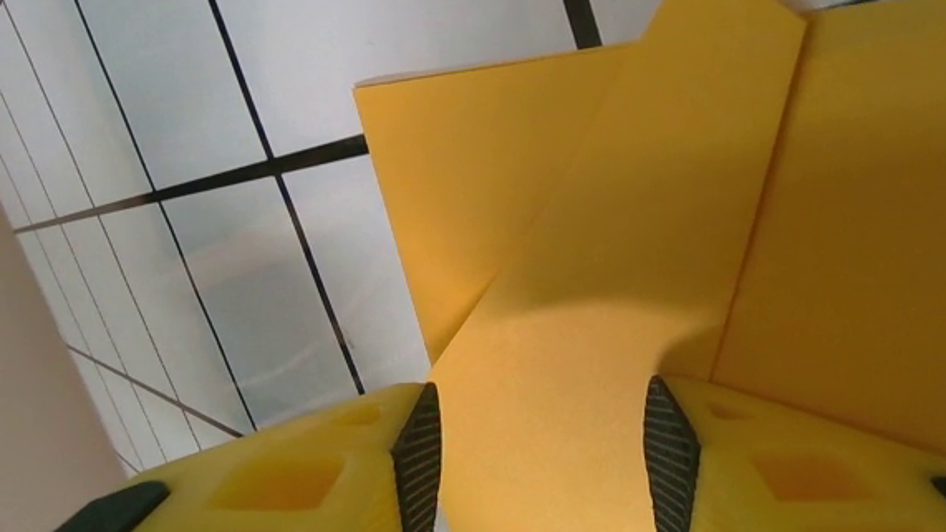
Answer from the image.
[INFO] tip-to-orange-yellow paper seen at column 859, row 320 offset: Right by 33 mm, up by 27 mm and back by 13 mm
